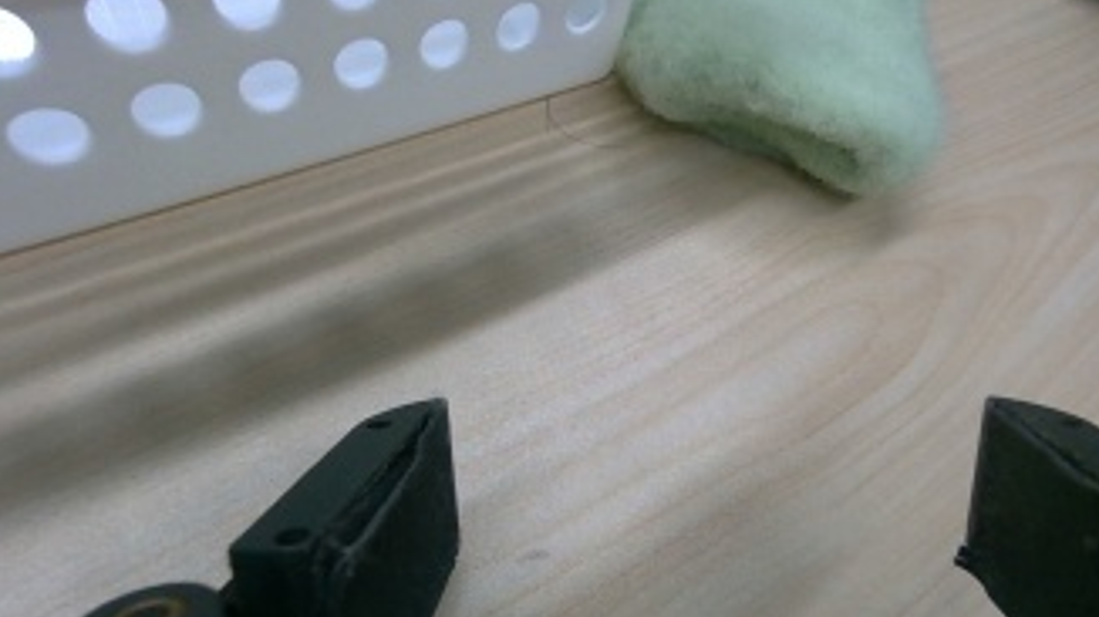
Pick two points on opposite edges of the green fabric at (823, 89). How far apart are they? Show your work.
Physical size ≈ 6.6 cm
Edges: (632, 89), (935, 89)
Apparent size = 935 - 632 = 303 px
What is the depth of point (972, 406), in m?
0.147
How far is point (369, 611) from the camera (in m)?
0.068
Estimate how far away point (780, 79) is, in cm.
14.0
